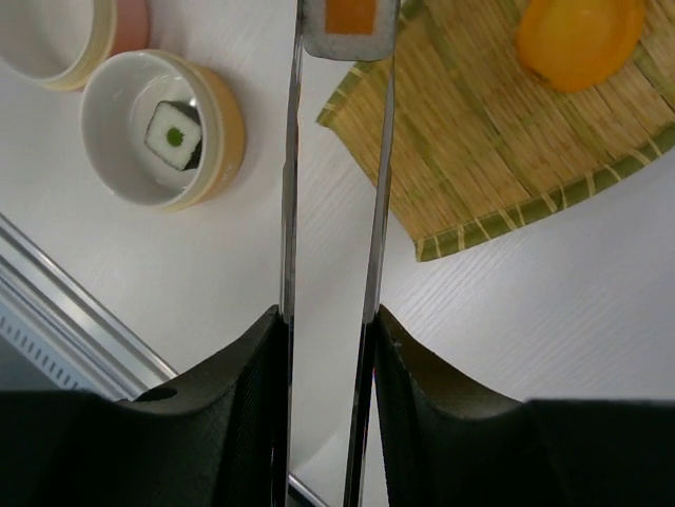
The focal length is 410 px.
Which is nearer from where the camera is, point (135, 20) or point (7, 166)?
point (135, 20)

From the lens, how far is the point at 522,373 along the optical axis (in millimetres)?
326

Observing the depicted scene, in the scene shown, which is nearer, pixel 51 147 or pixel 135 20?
pixel 135 20

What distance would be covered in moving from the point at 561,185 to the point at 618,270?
0.09m

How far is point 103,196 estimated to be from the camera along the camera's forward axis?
38.6 cm

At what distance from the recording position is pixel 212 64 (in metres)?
0.33

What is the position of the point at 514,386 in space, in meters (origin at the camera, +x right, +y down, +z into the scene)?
(0.142, 0.104, 0.331)

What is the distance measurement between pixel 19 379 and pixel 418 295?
0.48 m

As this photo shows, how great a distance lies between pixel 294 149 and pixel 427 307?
0.536 feet

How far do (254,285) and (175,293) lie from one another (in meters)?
0.09

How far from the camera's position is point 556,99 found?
0.27 m

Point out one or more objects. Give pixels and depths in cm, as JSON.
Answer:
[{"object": "orange ball", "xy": [578, 37], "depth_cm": 23.3}, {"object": "orange bowl", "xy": [230, 127], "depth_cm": 30.4}, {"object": "white table", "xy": [548, 349], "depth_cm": 31.6}, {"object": "woven tray", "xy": [496, 169], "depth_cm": 27.7}]

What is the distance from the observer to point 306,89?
312 millimetres

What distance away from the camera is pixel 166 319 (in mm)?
405

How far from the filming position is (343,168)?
0.32 meters

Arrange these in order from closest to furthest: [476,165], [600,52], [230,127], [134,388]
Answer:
[600,52], [476,165], [230,127], [134,388]

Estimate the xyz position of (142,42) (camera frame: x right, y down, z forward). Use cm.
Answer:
(-15.5, -17.1, 32.6)

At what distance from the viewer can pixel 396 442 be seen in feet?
0.29
